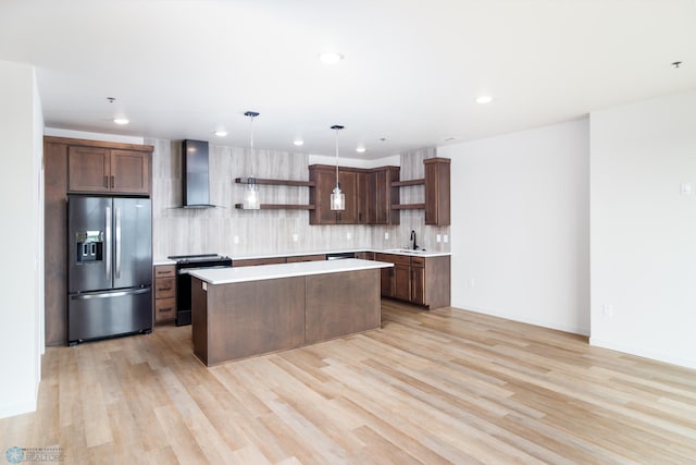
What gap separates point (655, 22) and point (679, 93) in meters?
1.95

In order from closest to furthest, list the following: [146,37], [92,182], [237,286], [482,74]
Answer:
[146,37] → [482,74] → [237,286] → [92,182]

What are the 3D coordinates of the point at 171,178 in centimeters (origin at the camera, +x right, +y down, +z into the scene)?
(-264, -81, 588)

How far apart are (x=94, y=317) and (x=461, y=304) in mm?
5195

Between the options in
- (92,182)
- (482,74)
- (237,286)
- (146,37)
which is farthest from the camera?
(92,182)

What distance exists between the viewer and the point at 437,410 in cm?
298

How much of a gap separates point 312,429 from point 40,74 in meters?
3.51

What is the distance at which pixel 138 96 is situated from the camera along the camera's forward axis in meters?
3.79

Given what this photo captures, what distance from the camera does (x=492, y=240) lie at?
5953 millimetres

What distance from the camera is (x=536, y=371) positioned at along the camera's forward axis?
3.72 m

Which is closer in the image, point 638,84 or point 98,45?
point 98,45

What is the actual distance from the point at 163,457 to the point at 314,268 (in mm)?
2625

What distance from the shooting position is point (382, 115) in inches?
181

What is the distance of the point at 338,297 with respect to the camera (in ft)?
15.8

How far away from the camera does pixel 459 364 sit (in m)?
3.93

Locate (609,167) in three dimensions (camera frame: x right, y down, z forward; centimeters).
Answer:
(289, -72, 435)

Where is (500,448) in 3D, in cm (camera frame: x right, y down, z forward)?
(96, 135, 247)

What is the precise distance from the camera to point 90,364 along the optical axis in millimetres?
3967

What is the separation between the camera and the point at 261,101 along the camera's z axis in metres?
4.02

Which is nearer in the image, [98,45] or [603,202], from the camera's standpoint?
[98,45]

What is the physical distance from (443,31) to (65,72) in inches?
117

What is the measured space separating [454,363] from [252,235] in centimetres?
398

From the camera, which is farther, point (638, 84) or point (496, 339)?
point (496, 339)
